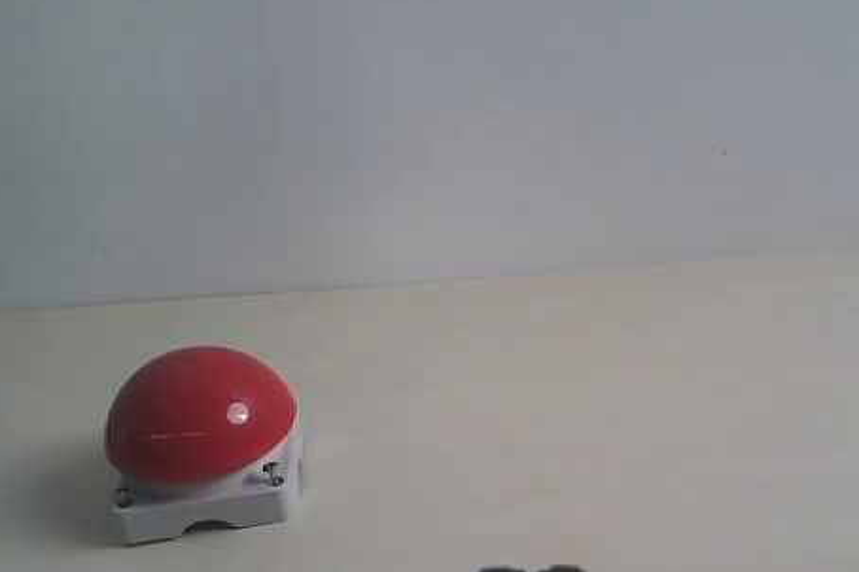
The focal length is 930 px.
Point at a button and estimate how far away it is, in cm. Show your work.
Pixel: (201, 419)
Edge pixels: (191, 348), (213, 523)
Size in the image = √((213 − 191)² + (523 − 348)²) = 176 px
Physical size ≈ 8.6 cm
Distance = focal length × physical size ÷ size in the image = 930 × 8.6 ÷ 176 = 45.4 cm
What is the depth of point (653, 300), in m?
0.63
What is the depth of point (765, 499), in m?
0.44
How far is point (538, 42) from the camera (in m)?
0.60
